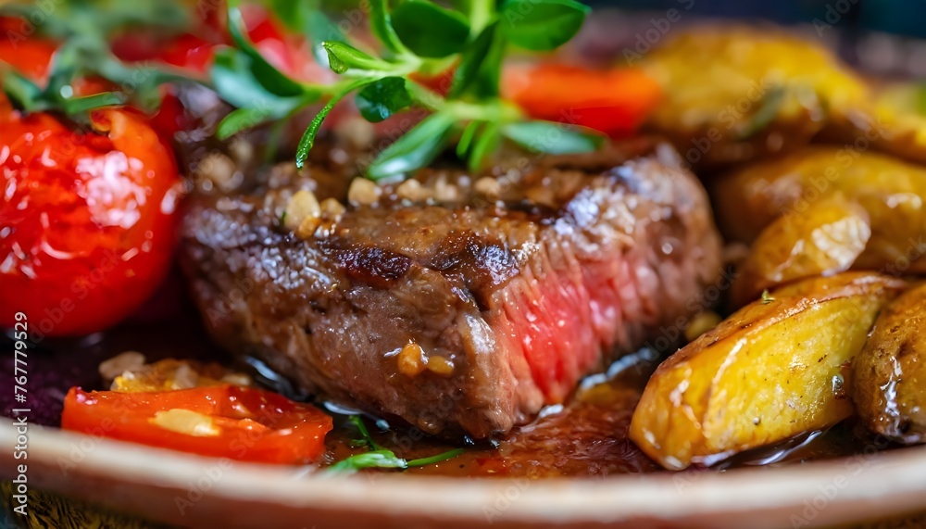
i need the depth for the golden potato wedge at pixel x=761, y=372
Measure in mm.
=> About 179 mm.
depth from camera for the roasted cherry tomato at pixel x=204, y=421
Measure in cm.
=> I'd estimate 17.8 cm.
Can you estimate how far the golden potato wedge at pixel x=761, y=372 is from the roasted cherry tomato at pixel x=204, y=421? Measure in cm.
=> ~8.5 cm
